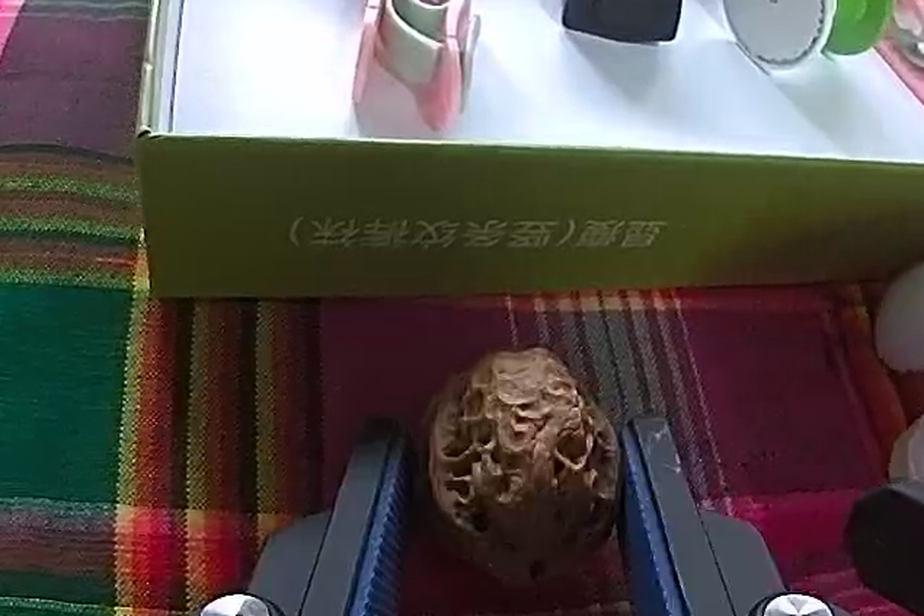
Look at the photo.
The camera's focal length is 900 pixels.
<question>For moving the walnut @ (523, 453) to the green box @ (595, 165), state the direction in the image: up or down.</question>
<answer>Up.</answer>
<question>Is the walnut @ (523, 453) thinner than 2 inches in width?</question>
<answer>Yes.</answer>
